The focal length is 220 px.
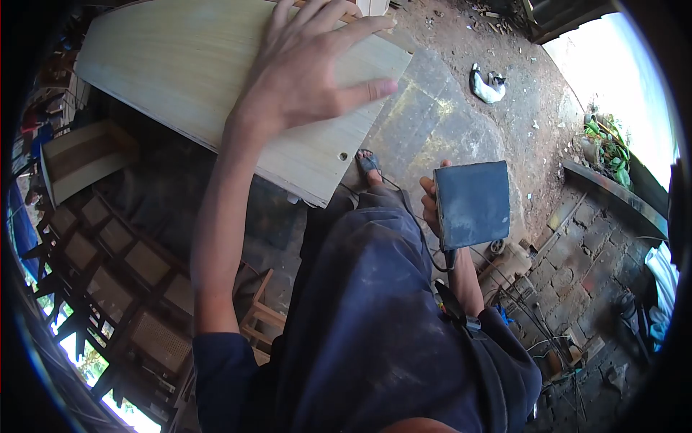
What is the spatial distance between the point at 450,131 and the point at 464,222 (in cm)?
118.5

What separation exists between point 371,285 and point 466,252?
0.206 meters

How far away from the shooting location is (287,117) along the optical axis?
155 mm

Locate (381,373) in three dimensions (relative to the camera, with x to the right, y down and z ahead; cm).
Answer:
(3.6, 16.8, 18.7)

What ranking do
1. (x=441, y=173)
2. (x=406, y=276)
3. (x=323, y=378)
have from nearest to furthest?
(x=323, y=378) → (x=441, y=173) → (x=406, y=276)

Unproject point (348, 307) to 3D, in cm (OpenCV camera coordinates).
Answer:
(0.2, 12.7, 28.0)

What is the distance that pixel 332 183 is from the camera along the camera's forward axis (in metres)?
0.219

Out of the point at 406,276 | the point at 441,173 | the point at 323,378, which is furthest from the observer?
the point at 406,276

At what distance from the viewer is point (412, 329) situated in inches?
9.61

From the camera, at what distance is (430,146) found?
4.137 ft

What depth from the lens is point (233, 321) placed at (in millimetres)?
241

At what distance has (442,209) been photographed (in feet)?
0.842

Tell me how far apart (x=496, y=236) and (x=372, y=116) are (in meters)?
0.225

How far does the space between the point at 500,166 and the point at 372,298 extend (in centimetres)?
26.4

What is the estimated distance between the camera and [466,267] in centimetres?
38.1

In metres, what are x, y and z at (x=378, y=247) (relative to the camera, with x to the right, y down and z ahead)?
(0.057, 0.062, 0.395)

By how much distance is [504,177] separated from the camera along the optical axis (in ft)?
0.778

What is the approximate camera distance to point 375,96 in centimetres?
16.6

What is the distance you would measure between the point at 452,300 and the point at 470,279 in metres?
0.087

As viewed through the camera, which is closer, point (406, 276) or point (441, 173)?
point (441, 173)

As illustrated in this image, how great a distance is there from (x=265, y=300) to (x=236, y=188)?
6.704 ft
